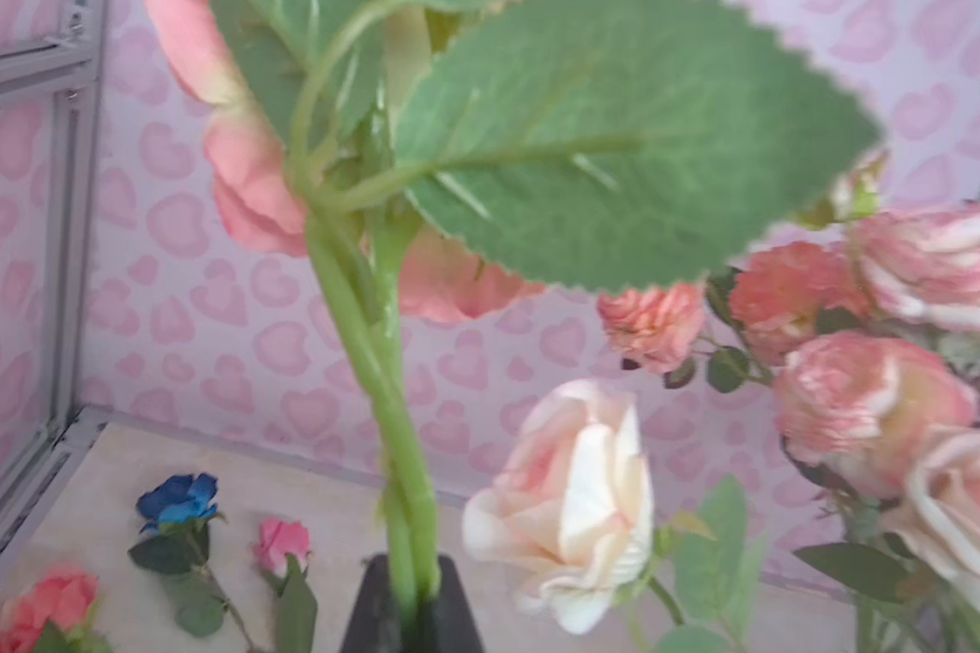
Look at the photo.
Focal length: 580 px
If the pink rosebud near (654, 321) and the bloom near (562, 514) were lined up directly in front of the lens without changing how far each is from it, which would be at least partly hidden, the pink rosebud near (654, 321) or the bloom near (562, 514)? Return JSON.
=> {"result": "the pink rosebud"}
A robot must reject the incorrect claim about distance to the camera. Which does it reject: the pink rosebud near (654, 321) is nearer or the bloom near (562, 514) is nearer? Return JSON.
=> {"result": "the pink rosebud is nearer"}
